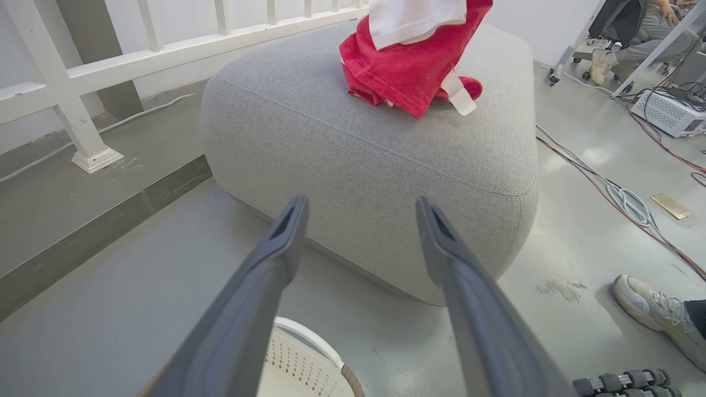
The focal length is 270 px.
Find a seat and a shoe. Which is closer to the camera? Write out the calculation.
Seat: at (331, 154), depth ≈ 35.2 cm
Shoe: at (651, 309), depth ≈ 57.4 cm
Compare the depths: 35.2 < 57.4
Closer: seat
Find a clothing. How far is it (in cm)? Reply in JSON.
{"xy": [408, 72], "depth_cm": 32.4}
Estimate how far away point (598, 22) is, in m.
1.49
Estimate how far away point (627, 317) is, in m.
0.59
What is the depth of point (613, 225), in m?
0.83
